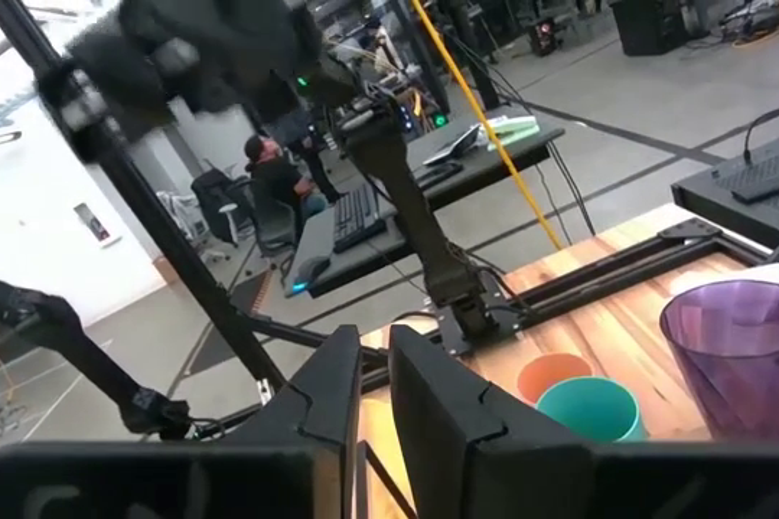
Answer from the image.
What offset, measured in the gripper's frame, separates the fingertips from the teal cup at <587, 402>, in inches? Roughly is fine. Leave out the unit. Count right and up and forward as positive.
[+8, -8, +9]

left or right of the gripper, the purple tumbler at <729, 322>?
right

How far forward is the purple tumbler at <729, 322>, measured from the fingertips along where the gripper points, in inches? Roughly is fine. Leave out the unit.
10

